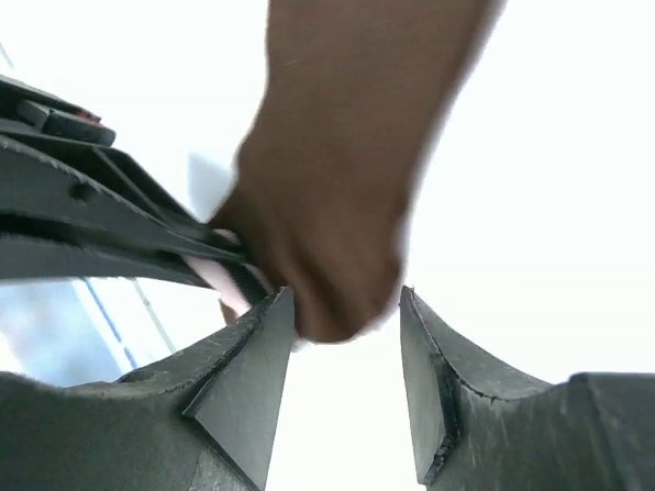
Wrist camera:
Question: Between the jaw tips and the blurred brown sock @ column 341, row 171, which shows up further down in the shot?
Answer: the jaw tips

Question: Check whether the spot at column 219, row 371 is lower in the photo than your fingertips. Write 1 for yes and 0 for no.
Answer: 1

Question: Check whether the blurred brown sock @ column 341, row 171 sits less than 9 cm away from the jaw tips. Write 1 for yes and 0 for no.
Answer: 1

